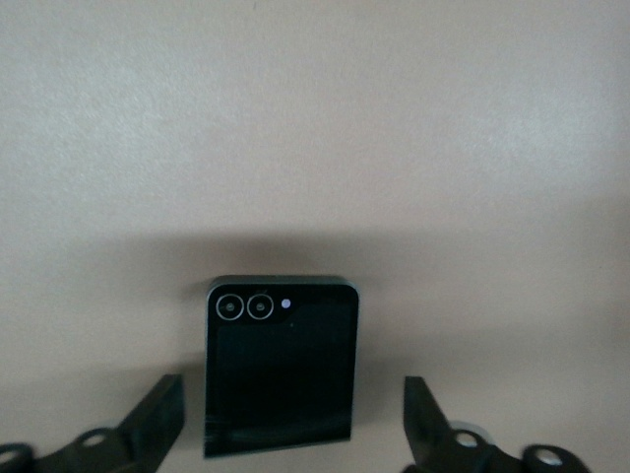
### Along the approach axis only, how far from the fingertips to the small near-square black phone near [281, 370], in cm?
roughly 0.7 cm

